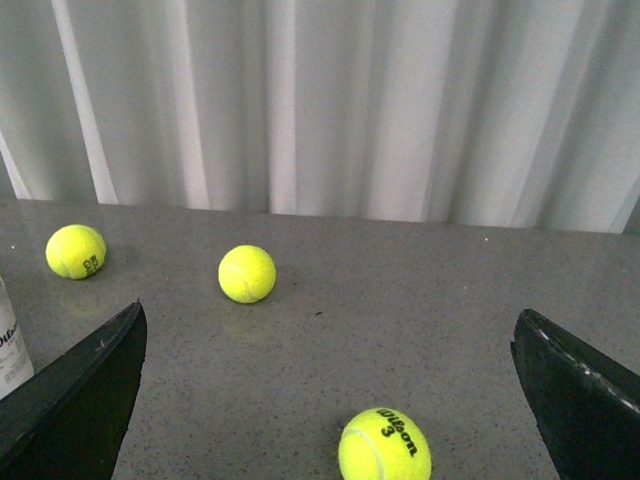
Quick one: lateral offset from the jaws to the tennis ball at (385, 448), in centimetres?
right: 6.1 cm

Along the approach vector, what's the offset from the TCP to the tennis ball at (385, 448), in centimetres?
roughly 10.9 cm

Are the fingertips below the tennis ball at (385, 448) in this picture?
no

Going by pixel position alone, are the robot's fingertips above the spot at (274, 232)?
no

